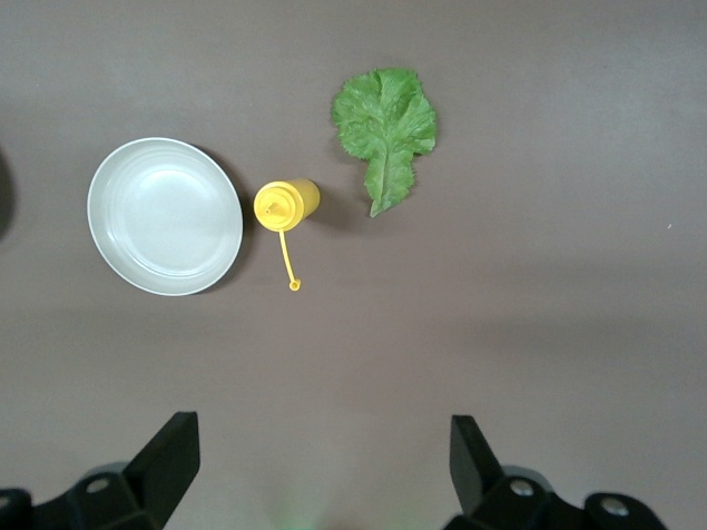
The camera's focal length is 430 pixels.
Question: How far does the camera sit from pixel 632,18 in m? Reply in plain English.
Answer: Measured from the camera, pixel 632,18 is 0.468 m away.

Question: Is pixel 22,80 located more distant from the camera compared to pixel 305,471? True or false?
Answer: False

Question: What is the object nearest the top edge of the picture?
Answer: It is a green lettuce-like leaf.

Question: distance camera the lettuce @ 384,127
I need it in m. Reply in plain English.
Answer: The z-distance from the camera to the lettuce @ 384,127 is 0.501 m.

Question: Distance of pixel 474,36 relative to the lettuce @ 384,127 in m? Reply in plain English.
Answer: The lettuce @ 384,127 and pixel 474,36 sit about 0.142 m from each other.

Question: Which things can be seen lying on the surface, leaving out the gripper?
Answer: A white plate, a yellow squeeze bottle with a capped tip, and a green leaf are lying on the surface.

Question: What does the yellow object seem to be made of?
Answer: Plastic

